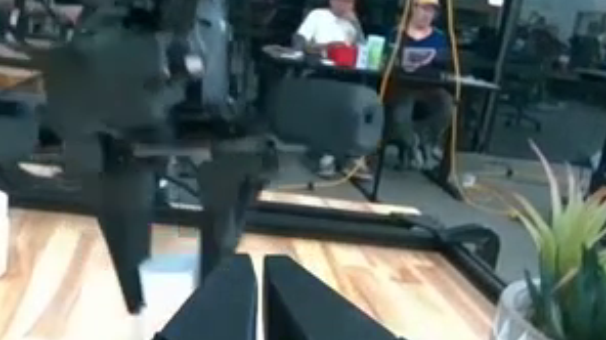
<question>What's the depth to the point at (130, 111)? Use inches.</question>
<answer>10.2 inches</answer>
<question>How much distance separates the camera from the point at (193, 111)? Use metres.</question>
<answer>0.285 metres</answer>
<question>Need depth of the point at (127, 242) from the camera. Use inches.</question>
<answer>12.2 inches</answer>
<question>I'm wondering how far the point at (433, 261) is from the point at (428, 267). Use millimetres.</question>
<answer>21 millimetres</answer>
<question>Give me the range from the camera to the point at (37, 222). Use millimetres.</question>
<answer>684 millimetres</answer>
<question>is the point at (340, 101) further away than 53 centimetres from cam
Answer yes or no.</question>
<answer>No</answer>
